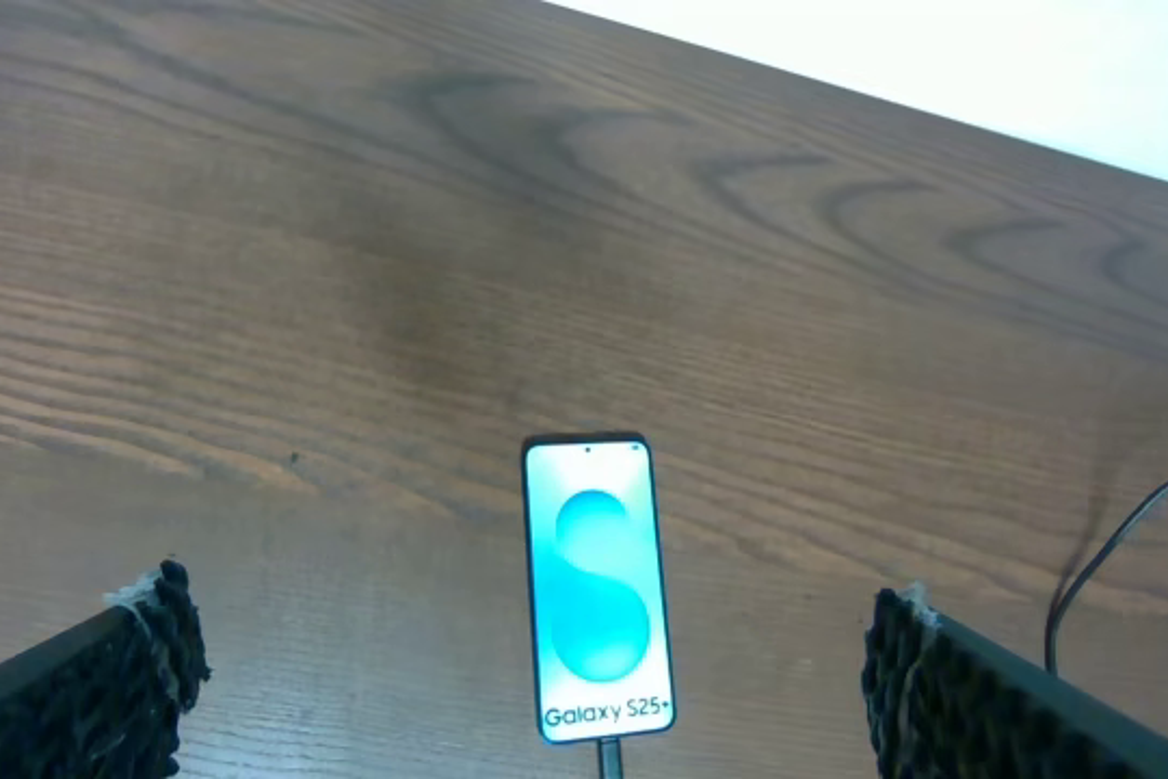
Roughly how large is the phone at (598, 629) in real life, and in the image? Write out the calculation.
Real span ~ 16.0 cm
Edges: (580, 436), (609, 735)
Span in the image = sqrt((609 - 580)**2 + (735 - 436)**2) = 300 px
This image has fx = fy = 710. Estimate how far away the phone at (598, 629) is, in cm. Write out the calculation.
Distance = focal length * real span / span in the image = 710 * 16.0 / 300 = 37.9 cm
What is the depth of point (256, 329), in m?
0.386
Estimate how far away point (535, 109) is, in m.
0.457
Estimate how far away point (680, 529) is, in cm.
41.0
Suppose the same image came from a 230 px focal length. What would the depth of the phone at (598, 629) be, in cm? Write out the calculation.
Distance = focal length * real span / span in the image = 230 * 16.0 / 300 = 12.3 cm
